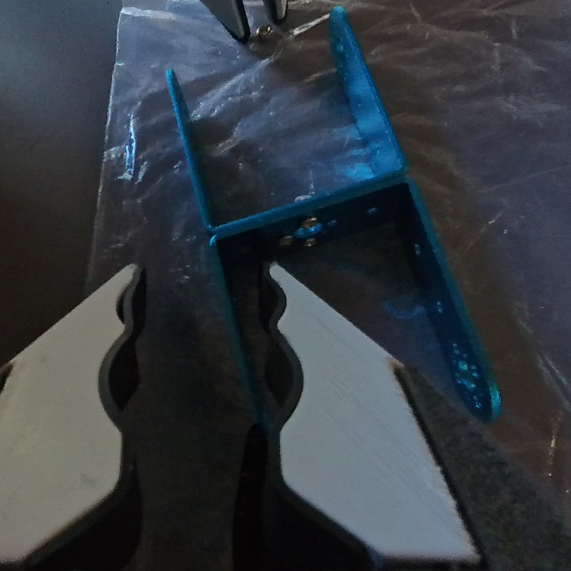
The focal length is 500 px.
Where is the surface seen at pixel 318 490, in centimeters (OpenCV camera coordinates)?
(0.4, 3.0, 7.1)

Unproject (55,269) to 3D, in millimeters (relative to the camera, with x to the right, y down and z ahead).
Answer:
(-82, -5, 164)

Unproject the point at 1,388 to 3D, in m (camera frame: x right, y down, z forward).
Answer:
(-0.051, 0.019, 0.080)

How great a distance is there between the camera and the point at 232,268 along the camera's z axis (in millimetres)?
156

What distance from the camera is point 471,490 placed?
0.244ft

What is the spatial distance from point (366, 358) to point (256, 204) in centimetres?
8.3

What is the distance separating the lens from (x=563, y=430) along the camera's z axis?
140mm

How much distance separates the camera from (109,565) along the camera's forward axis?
2.66 inches

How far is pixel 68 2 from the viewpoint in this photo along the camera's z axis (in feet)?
0.657

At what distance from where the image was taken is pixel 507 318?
5.90 inches

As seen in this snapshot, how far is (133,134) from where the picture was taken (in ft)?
0.585

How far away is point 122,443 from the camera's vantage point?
0.073m

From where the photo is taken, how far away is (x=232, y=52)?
18.5 cm
